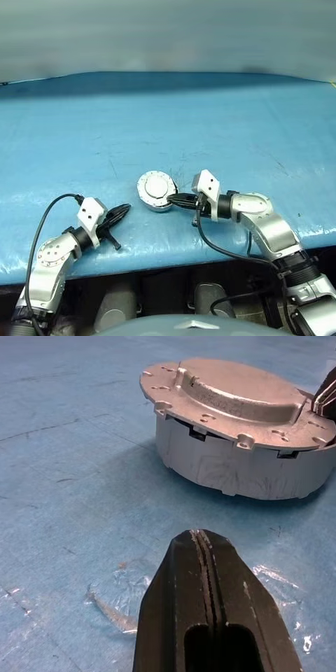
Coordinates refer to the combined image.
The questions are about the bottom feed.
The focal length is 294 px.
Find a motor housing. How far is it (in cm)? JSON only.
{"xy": [246, 466], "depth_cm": 12.6}
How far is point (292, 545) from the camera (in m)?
0.124
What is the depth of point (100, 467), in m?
0.154
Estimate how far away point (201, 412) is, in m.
0.128
